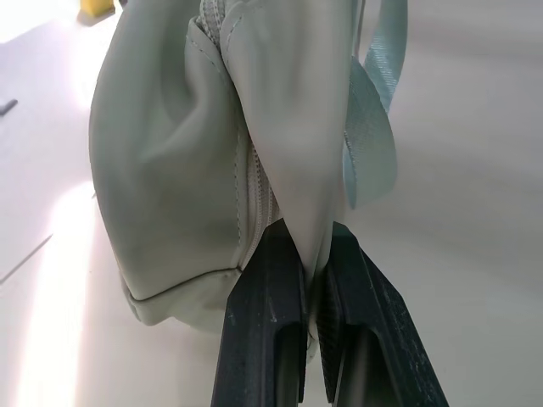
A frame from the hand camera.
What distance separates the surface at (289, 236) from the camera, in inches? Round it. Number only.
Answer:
3
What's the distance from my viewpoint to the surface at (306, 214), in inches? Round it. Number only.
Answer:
3
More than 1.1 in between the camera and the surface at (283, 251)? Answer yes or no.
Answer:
yes
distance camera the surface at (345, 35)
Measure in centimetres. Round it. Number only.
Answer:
7
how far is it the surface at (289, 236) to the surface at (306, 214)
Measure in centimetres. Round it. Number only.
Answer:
1
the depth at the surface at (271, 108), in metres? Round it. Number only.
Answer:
0.08
